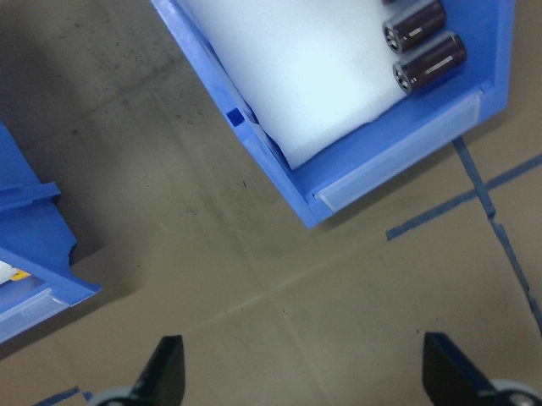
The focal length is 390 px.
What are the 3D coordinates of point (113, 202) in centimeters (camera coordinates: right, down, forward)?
(-16.4, 0.0, 40.0)

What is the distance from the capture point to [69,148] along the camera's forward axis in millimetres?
393

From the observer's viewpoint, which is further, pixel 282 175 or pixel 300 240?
pixel 300 240

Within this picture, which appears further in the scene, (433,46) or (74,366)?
(74,366)

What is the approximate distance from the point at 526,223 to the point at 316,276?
0.713ft

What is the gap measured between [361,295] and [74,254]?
0.996ft

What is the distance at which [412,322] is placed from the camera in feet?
1.352

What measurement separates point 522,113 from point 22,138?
492 millimetres

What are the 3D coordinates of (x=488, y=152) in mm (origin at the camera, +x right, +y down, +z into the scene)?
(209, -49, 382)

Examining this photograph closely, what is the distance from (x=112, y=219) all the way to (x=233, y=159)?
5.53 inches

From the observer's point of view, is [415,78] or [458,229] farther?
[458,229]

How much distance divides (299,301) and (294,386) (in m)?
0.099

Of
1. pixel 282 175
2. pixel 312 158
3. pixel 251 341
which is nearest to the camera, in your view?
pixel 282 175

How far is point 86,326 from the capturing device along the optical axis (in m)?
0.422

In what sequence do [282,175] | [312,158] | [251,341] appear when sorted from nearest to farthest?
[282,175], [312,158], [251,341]

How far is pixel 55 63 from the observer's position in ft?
1.248

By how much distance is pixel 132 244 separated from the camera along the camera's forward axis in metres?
0.407

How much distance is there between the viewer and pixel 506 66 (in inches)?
11.58

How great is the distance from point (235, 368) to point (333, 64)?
12.87 inches

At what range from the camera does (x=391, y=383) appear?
1.389 ft

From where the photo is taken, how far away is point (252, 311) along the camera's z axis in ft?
1.361

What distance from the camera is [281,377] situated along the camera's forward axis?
0.426 meters

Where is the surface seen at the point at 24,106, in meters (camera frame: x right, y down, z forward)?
(-0.248, -0.096, 0.387)
